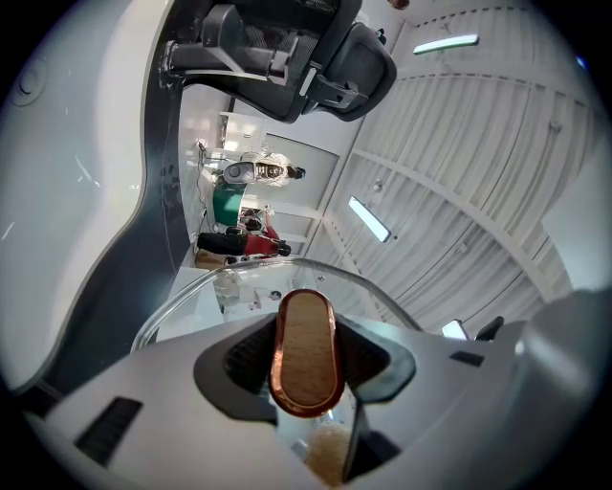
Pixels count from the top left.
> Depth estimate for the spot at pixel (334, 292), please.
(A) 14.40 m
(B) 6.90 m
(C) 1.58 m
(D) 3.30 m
D
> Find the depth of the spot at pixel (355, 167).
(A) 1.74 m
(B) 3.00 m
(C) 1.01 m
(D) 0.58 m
B
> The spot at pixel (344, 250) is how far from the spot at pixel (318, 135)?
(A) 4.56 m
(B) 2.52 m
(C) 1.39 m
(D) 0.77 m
B
